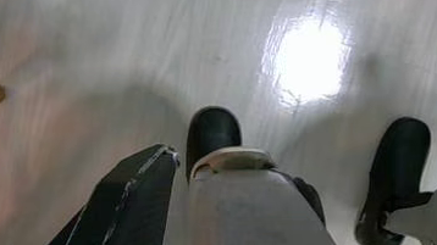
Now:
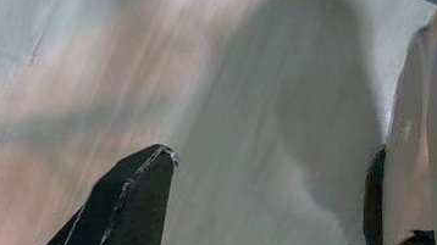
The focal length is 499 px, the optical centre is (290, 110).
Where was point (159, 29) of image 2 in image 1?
out of view
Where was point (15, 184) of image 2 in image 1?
out of view
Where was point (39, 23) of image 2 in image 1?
out of view
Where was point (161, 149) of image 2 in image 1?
on the gripper
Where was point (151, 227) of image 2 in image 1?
on the gripper
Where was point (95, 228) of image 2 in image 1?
on the gripper
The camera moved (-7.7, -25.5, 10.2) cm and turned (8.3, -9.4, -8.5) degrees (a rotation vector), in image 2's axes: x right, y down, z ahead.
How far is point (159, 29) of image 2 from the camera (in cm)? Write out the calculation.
Match in image 1: out of view, so can't triangulate
Depth by eye ≈ 53.4 cm
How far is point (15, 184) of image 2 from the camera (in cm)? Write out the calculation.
Match in image 1: out of view, so can't triangulate
Depth by eye ≈ 53.7 cm
